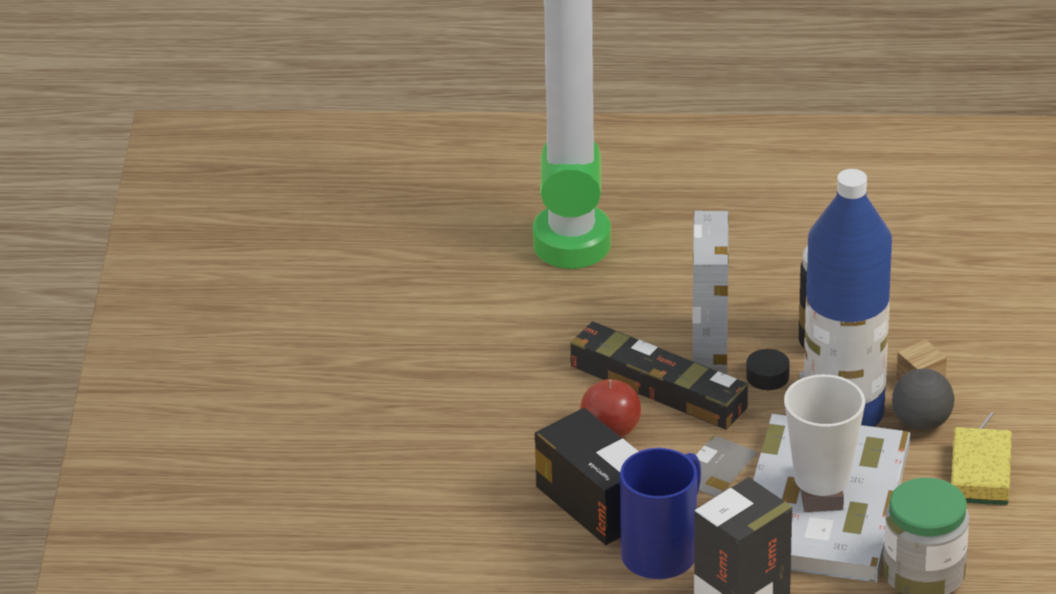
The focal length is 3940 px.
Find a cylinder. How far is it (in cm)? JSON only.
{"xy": [767, 370], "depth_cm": 428.7}
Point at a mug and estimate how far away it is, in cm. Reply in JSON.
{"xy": [658, 511], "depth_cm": 399.9}
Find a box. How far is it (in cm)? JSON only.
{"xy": [660, 374], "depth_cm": 425.9}
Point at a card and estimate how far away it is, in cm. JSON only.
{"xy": [721, 464], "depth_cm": 419.5}
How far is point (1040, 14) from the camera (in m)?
6.159
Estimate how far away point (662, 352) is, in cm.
428.9
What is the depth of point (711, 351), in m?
4.290
